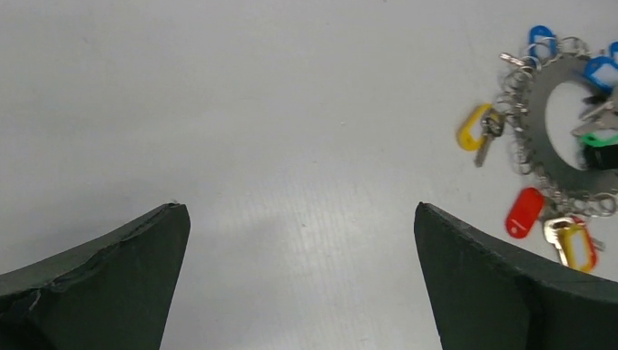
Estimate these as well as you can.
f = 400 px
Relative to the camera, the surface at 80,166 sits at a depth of 0.25m.
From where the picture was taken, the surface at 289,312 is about 0.27m away.
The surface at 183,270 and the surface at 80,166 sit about 0.09m from each other.
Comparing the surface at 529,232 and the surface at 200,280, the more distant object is the surface at 529,232.
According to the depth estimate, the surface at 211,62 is 0.28m from the camera.
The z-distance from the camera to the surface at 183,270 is 0.26m.
